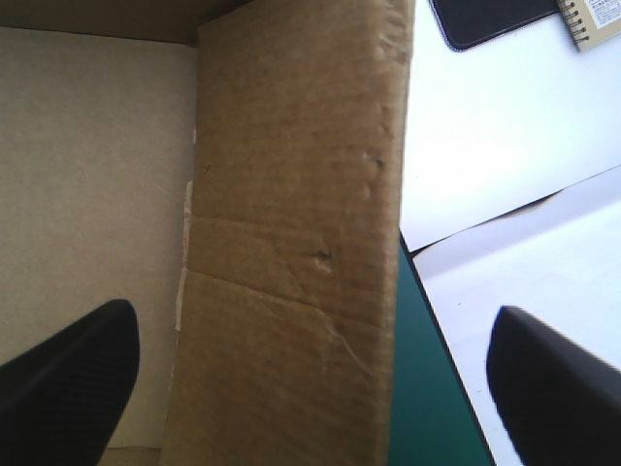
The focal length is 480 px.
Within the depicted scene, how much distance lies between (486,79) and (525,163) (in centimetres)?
5.9

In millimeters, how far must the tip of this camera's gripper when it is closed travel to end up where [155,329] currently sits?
115

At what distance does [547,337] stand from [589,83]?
0.265 meters

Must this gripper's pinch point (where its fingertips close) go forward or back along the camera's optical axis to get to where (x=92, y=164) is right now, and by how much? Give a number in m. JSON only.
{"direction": "forward", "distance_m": 0.089}

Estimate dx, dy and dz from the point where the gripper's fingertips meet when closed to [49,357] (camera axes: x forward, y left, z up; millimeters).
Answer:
(-34, 49, 5)

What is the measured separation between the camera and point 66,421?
9.0 centimetres

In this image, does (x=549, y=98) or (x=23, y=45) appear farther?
(x=549, y=98)

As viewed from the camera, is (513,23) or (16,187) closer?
(16,187)

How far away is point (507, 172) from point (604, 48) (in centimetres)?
10.0

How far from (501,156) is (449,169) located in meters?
0.034

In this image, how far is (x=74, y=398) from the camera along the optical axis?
0.092m

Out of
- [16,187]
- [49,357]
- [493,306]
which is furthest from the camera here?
[493,306]

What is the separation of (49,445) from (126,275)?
0.436 ft

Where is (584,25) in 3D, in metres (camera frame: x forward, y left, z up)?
(0.297, -0.169, 0.113)

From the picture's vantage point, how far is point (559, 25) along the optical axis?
11.99 inches

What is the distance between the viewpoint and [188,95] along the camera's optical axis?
21.6 cm

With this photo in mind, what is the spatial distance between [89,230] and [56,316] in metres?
0.040

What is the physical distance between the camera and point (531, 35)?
0.999 feet

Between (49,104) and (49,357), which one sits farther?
(49,104)

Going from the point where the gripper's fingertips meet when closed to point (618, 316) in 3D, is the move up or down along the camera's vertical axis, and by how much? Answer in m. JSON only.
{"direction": "down", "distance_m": 0.034}

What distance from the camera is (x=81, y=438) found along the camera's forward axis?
3.76 inches

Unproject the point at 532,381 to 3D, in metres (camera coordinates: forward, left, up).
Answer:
(0.102, -0.047, -0.036)

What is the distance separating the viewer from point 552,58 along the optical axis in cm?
30.6

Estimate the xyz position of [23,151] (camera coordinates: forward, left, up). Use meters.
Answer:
(0.209, 0.123, 0.025)

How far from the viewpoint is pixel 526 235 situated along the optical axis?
0.302 meters

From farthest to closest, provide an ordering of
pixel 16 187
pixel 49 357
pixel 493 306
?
pixel 493 306 → pixel 16 187 → pixel 49 357

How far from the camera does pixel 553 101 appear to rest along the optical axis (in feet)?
1.006
